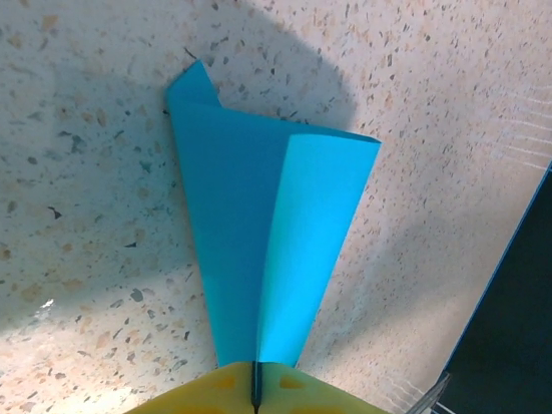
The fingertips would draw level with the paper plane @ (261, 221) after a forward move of 1.6 centimeters.
